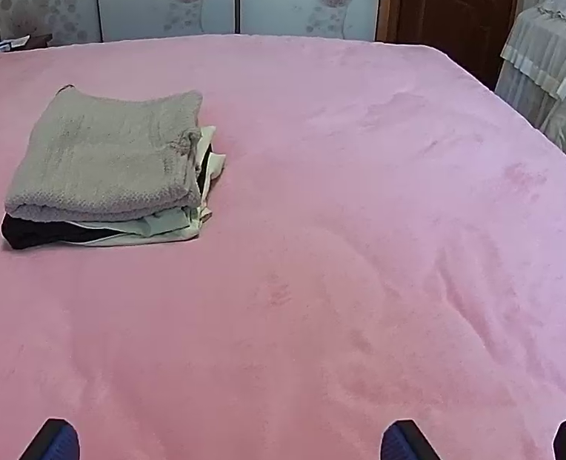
the surface at x=443, y=17 camera distance - 2.612 m
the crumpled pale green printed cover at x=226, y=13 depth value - Not in the image
